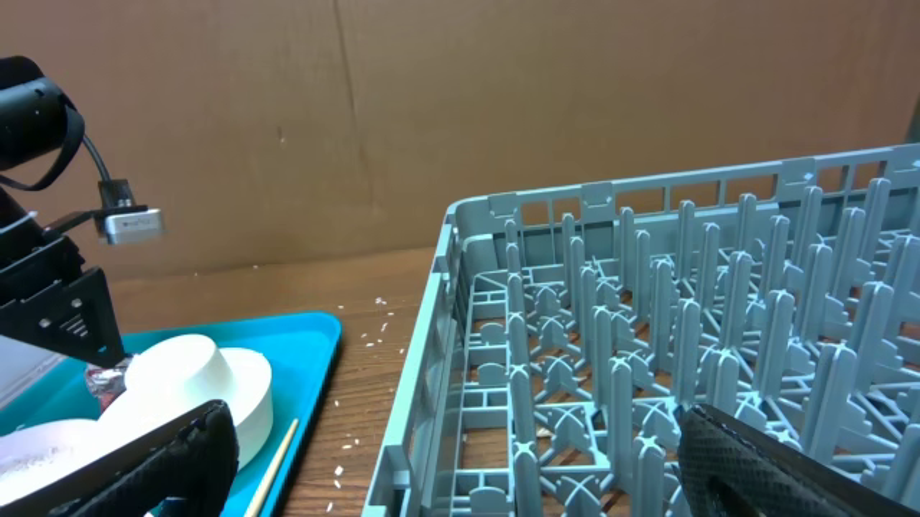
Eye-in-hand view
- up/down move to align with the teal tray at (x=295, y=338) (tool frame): 8 inches down
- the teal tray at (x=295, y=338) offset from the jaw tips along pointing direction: 13 inches
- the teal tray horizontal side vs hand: left
